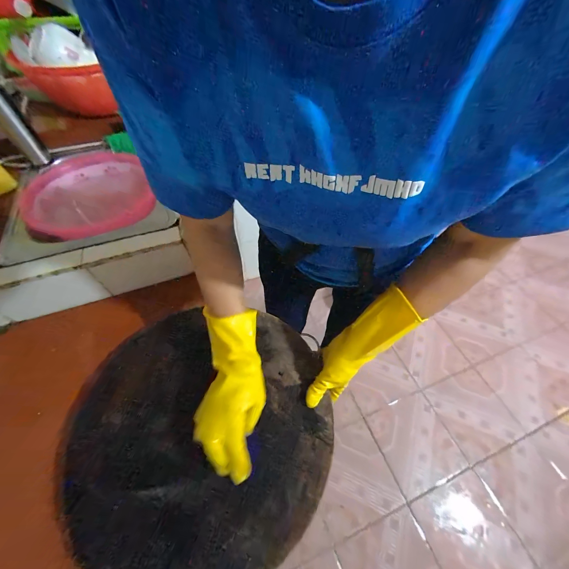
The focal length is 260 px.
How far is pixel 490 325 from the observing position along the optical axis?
4.705 feet

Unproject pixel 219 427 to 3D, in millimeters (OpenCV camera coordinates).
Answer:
(-90, 198, 353)

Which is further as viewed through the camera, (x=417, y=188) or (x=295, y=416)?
(x=295, y=416)

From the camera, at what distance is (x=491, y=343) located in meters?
1.340

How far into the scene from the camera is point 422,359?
1242mm

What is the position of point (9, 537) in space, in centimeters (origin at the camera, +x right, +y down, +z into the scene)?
(-46.8, 43.1, 43.6)

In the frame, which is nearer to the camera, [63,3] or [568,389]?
[63,3]

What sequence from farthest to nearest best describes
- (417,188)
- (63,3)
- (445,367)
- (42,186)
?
(445,367) → (63,3) → (42,186) → (417,188)

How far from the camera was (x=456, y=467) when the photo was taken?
3.322 ft

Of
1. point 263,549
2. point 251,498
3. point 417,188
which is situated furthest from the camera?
point 251,498

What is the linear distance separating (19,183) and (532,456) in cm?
194.2

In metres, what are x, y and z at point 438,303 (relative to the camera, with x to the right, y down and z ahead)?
(0.213, 0.026, 0.352)

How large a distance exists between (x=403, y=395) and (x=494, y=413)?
15.53 inches

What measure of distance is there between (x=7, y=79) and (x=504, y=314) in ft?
7.733

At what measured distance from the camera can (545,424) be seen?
1069 millimetres

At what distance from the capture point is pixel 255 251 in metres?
0.649

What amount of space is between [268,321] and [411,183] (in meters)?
0.389

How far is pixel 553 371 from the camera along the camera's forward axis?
1233mm

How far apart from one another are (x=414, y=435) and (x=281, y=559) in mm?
962

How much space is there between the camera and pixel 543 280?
1.674 metres

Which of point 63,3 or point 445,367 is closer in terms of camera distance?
point 63,3

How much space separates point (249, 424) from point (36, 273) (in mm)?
506

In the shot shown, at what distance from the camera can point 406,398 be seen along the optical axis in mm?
1144
